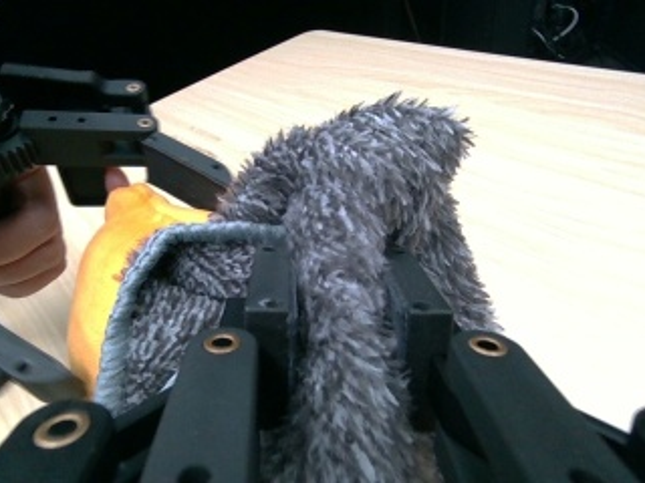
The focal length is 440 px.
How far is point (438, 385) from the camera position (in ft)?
0.234

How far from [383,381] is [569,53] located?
6.604 feet

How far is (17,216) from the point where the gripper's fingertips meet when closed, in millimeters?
158

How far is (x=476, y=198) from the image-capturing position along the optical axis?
0.338m

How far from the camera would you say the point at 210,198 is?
0.561ft

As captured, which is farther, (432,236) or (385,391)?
(432,236)

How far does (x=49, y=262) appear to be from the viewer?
0.682 ft

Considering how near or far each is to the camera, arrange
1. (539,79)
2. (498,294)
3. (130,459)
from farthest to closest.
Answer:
(539,79)
(498,294)
(130,459)

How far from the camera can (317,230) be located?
87 mm

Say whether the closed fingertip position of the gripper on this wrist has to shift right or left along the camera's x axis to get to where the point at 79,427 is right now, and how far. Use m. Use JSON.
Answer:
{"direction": "left", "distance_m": 0.031}

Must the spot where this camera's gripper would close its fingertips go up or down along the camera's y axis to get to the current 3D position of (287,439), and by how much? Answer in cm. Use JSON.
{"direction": "down", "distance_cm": 2.7}

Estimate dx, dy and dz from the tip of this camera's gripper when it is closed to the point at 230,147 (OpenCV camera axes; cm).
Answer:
(-9.4, -10.3, 33.3)

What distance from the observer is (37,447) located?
0.161ft

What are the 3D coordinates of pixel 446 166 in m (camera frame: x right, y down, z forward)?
(0.027, -0.017, 0.100)

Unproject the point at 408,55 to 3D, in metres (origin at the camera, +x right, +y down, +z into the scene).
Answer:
(0.109, -0.239, 0.571)

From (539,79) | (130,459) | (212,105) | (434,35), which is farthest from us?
(434,35)

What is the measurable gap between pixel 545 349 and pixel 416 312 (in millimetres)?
198

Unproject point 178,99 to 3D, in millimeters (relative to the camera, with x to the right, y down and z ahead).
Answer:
(-192, -189, 567)

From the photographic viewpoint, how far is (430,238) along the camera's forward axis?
0.331ft

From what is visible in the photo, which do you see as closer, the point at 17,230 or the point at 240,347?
the point at 240,347

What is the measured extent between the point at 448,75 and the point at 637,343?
36.6cm

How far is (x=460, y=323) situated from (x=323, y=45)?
0.635 meters

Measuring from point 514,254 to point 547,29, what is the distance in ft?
5.629

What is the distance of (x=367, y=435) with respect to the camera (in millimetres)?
67

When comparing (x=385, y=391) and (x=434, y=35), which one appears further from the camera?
(x=434, y=35)

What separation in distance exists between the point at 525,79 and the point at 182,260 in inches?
18.97

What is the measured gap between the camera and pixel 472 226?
1.031 feet
